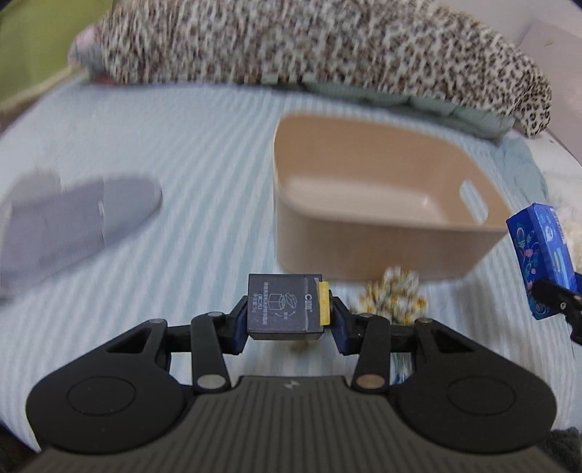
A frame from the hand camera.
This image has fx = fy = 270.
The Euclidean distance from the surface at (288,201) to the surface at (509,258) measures 41.5 cm.
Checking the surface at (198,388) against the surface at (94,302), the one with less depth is the surface at (198,388).
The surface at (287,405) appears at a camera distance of 5.3 cm.
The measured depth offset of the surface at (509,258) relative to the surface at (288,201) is 14.0 cm.
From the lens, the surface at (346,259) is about 26.8 cm away.
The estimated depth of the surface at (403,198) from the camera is 43.6 cm.
